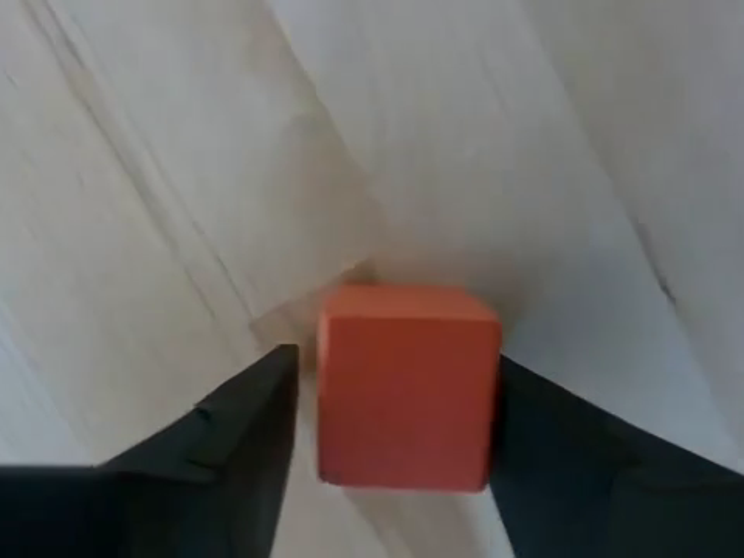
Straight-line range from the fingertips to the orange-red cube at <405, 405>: 2.6 centimetres.
